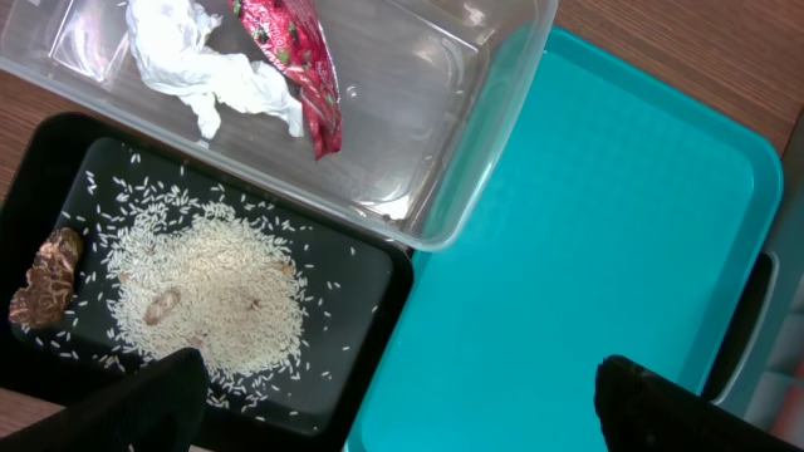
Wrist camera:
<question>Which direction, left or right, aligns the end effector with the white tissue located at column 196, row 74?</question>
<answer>left</answer>
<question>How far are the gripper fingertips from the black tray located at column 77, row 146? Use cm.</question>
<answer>32 cm</answer>
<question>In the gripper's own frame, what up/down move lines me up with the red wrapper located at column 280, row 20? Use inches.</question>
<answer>3 in up</answer>
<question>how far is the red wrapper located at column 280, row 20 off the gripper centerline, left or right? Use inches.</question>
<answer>3 in left</answer>
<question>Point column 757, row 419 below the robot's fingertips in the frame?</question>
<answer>yes</answer>
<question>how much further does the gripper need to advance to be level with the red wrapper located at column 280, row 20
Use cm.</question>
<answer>24 cm</answer>
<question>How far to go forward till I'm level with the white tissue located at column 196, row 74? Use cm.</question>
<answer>22 cm</answer>
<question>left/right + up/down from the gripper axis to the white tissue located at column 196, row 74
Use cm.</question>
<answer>14 cm left / 4 cm up</answer>
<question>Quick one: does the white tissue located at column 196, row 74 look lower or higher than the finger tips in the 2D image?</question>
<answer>higher</answer>
